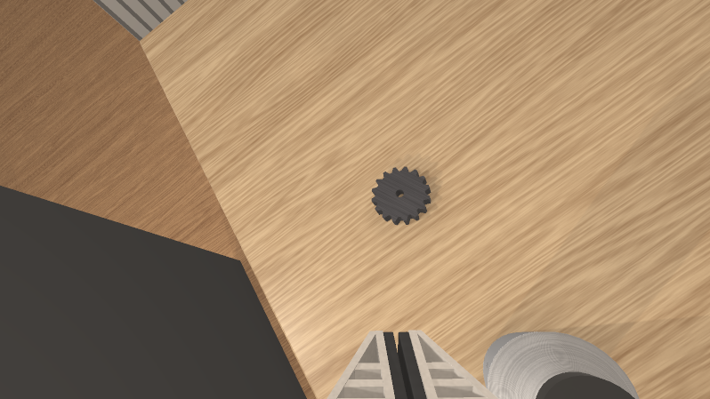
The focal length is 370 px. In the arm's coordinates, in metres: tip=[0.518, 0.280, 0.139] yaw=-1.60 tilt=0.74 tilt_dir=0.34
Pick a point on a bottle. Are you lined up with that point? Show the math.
Bottle: pixel (552, 359)
Where the gripper would land, going straight down: (451, 336)
Offset right in the picture ≈ 0.043 m
Offset up in the picture ≈ -0.008 m
Picture right, in the arm's axes = (cos(yaw), sin(yaw)) = (cos(-1.60), sin(-1.60)) = (-0.029, -1.000)
Picture up, in the arm's axes = (-sin(yaw), cos(yaw)) = (1.000, -0.029)
Move = offset right × picture right + offset up × picture up = 0.043 × (-0.029, -1.000) + (-0.008) × (1.000, -0.029) = (-0.009, -0.043) m
Target = tip + move = (0.518, 0.280) + (-0.009, -0.043) = (0.509, 0.237) m
Length of the move = √((-0.009)² + (-0.043)²) = 0.044 m
Lined up (within 0.02 m)? 0.044 ≥ 0.02, so no
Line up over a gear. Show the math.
Gear: pixel (404, 203)
Where the gripper would land, going straight down: (451, 336)
Offset right in the picture ≈ -0.026 m
Offset up in the picture ≈ 0.107 m
Picture right, in the arm's axes = (cos(yaw), sin(yaw)) = (cos(-1.60), sin(-1.60)) = (-0.029, -1.000)
Picture up, in the arm's axes = (-sin(yaw), cos(yaw)) = (1.000, -0.029)
Move = offset right × picture right + offset up × picture up = -0.026 × (-0.029, -1.000) + 0.107 × (1.000, -0.029) = (0.108, 0.023) m
Target = tip + move = (0.518, 0.280) + (0.108, 0.023) = (0.626, 0.303) m
Length of the move = √(0.108² + 0.023²) = 0.110 m
Already lined up (within 0.02 m)? 0.110 ≥ 0.02, so no
